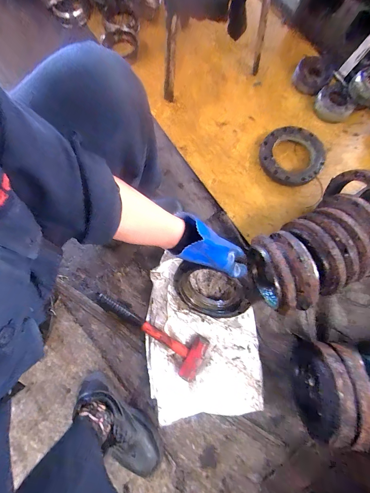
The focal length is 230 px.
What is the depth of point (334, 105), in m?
0.763
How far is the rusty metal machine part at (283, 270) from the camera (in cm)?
57.7
